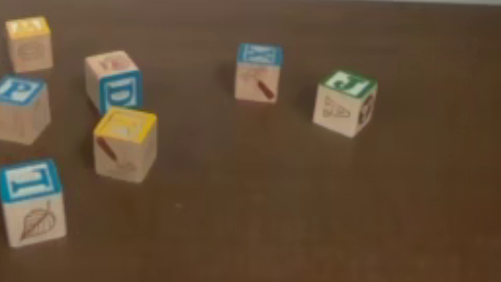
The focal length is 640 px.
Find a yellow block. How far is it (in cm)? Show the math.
Position in the image: (128, 124)
Edges: (102, 121), (150, 129)
Span in the image = sqrt((150 - 102)^2 + (129 - 121)^2) = 49 px
Real span ≈ 2.9 cm
Distance = focal length * real span / span in the image = 640 * 2.9 / 49 = 37.9 cm
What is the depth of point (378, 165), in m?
0.399
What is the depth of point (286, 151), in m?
0.409
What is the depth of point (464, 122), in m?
0.444
